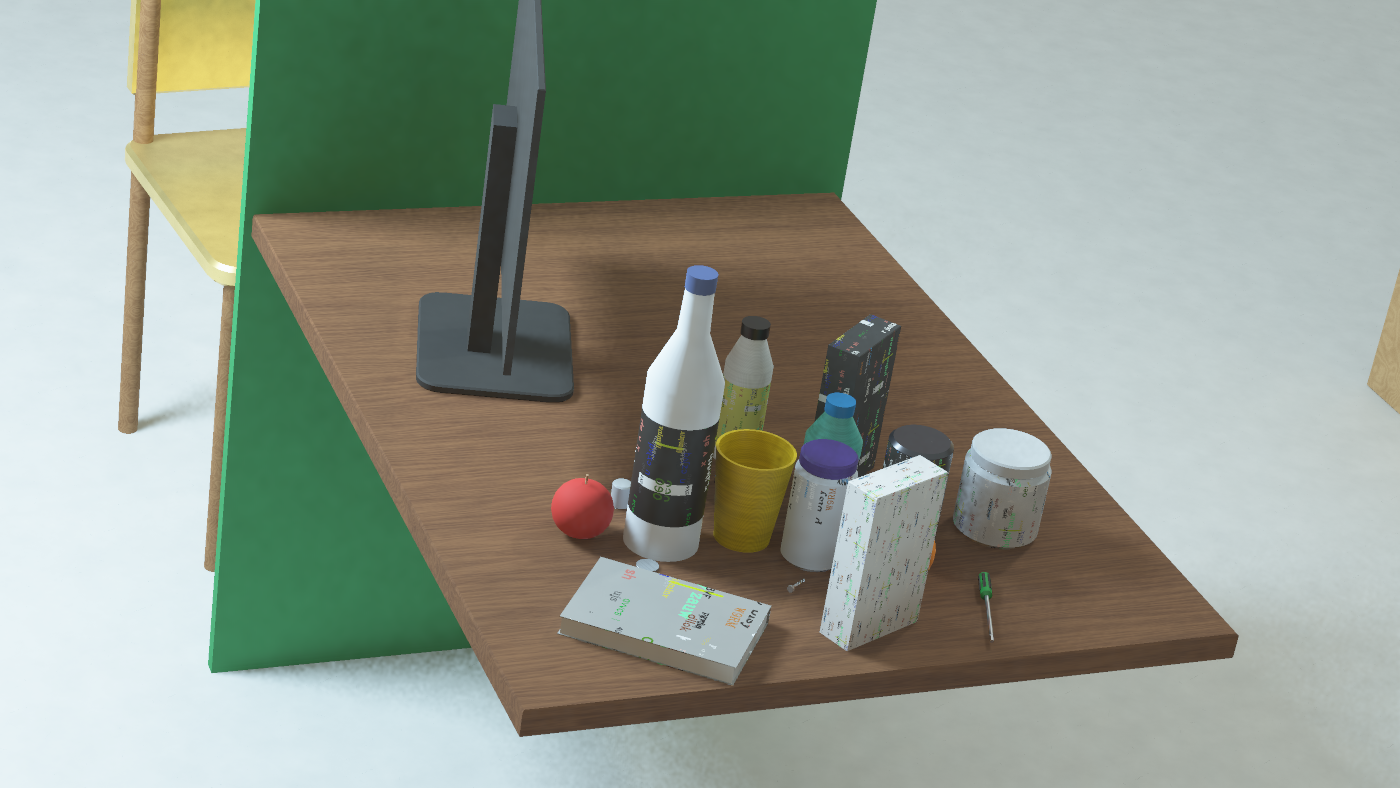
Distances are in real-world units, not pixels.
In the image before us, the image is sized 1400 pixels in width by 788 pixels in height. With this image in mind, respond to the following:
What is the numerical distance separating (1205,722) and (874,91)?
212.1cm

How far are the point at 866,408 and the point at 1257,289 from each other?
2344 mm

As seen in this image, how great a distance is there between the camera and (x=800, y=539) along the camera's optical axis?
9.465 ft

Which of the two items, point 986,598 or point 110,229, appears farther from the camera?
point 110,229

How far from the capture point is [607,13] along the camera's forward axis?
3.470 m

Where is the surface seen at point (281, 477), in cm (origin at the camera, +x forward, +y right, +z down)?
(362.6, -51.9, 10.4)

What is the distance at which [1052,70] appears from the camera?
600.9 cm

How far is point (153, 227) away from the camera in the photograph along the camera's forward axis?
4814 millimetres

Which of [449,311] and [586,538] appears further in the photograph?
[449,311]

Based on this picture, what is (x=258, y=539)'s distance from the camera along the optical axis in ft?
12.006

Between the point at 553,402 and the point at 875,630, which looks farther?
the point at 553,402

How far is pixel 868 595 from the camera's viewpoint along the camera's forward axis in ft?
9.081

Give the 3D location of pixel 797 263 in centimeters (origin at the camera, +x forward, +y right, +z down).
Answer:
(352.0, 11.7, -15.7)

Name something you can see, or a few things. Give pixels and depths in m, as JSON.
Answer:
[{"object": "screwdriver", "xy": [986, 596], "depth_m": 2.894}, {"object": "box", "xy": [883, 552], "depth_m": 2.753}]

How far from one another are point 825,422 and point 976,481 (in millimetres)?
172

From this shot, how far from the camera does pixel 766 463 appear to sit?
2.937 meters

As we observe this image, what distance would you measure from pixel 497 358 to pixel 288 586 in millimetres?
672

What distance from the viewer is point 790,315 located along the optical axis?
3.395 metres
